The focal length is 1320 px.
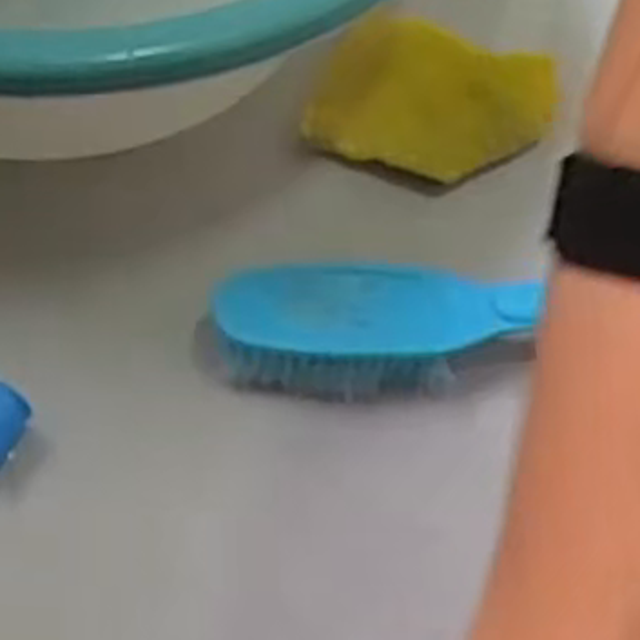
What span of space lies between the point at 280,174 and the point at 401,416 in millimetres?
119

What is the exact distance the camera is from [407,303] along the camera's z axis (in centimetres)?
49.8

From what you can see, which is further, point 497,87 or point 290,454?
point 497,87

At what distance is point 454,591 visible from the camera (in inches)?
18.45

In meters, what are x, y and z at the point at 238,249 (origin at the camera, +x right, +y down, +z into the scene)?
(-0.033, -0.029, 0.531)

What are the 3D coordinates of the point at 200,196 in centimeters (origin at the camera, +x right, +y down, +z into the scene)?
(-4.9, -5.1, 54.0)

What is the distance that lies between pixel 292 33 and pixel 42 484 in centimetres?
18.5

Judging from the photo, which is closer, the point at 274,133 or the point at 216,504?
the point at 216,504

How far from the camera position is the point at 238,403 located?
0.497 m

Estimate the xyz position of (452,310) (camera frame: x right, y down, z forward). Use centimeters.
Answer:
(4.9, -0.4, 50.2)

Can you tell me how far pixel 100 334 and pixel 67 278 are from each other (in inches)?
1.01

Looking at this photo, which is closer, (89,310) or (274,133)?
(89,310)

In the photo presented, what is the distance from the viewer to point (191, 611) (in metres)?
0.464

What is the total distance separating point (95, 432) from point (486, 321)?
0.151 m

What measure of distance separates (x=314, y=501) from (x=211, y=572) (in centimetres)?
4.5

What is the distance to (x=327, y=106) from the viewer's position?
0.556m

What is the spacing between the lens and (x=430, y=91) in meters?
0.559

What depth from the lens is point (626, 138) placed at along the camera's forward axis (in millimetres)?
245

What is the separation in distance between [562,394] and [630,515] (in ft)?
0.082

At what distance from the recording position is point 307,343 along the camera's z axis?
1.572ft

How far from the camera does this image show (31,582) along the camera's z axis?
46.0cm
